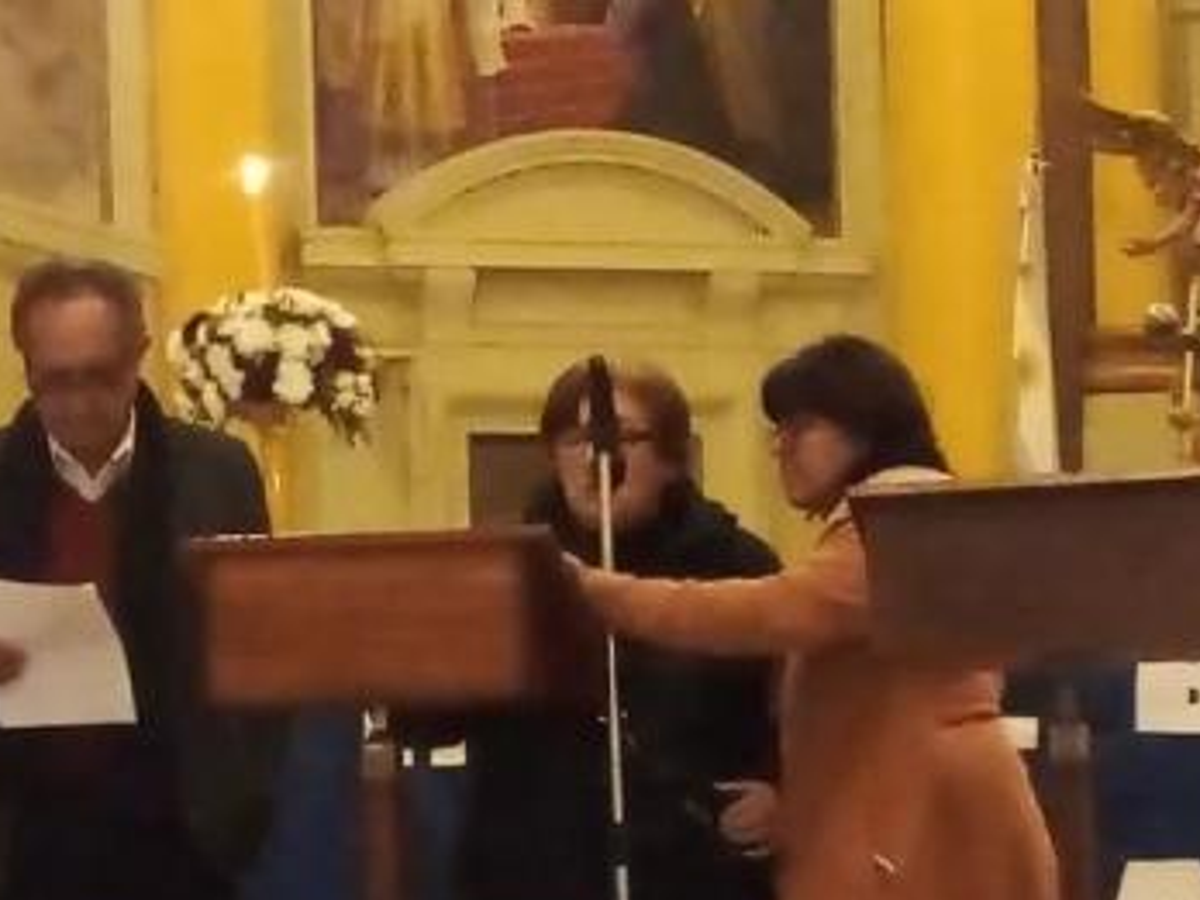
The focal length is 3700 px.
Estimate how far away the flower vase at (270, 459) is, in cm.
993.4
